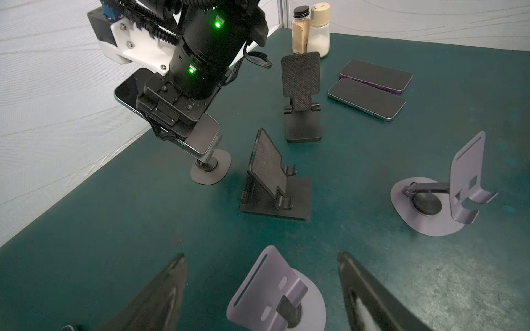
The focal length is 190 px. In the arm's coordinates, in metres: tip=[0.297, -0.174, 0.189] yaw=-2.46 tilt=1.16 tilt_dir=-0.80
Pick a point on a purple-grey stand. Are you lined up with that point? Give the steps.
Purple-grey stand: pixel (275, 293)
Spot straight below the gripper: (281, 292)
Error right in the picture ≈ -0.006 m
Error up in the picture ≈ -0.001 m
Picture right, in the arm's axes = (cos(yaw), sin(yaw)) = (cos(-2.46), sin(-2.46)) = (-0.777, -0.630)
Picture up, in the arm's axes = (-sin(yaw), cos(yaw)) = (0.630, -0.777)
Move = error right * picture right + error up * picture up = -0.006 * (-0.777, -0.630) + (-0.001) * (0.630, -0.777) = (0.004, 0.005) m
New position = tip + move = (0.297, -0.174) + (0.004, 0.005) = (0.301, -0.169) m
Distance to move = sqrt(0.004^2 + 0.005^2) = 0.006 m
Lined up (within 0.02 m)? 0.006 < 0.02, so yes
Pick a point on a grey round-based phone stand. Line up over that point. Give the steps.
Grey round-based phone stand: pixel (210, 171)
Spot straight below the gripper: (281, 292)
Error right in the picture ≈ -0.134 m
Error up in the picture ≈ 0.196 m
Picture right, in the arm's axes = (cos(yaw), sin(yaw)) = (cos(-2.46), sin(-2.46)) = (-0.777, -0.630)
Picture up, in the arm's axes = (-sin(yaw), cos(yaw)) = (0.630, -0.777)
Move = error right * picture right + error up * picture up = -0.134 * (-0.777, -0.630) + 0.196 * (0.630, -0.777) = (0.228, -0.068) m
New position = tip + move = (0.297, -0.174) + (0.228, -0.068) = (0.525, -0.242) m
Distance to move = sqrt(0.228^2 + (-0.068)^2) = 0.238 m
Lined up before the move (within 0.02 m)? 0.238 >= 0.02, so no
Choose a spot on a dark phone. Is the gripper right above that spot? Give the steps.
Dark phone: pixel (130, 87)
Spot straight below the gripper: (281, 292)
Error right in the picture ≈ -0.194 m
Error up in the picture ≈ 0.227 m
Picture right, in the arm's axes = (cos(yaw), sin(yaw)) = (cos(-2.46), sin(-2.46)) = (-0.777, -0.630)
Picture up, in the arm's axes = (-sin(yaw), cos(yaw)) = (0.630, -0.777)
Move = error right * picture right + error up * picture up = -0.194 * (-0.777, -0.630) + 0.227 * (0.630, -0.777) = (0.294, -0.054) m
New position = tip + move = (0.297, -0.174) + (0.294, -0.054) = (0.591, -0.228) m
Distance to move = sqrt(0.294^2 + (-0.054)^2) = 0.299 m
Lined up (within 0.02 m)? 0.299 >= 0.02, so no
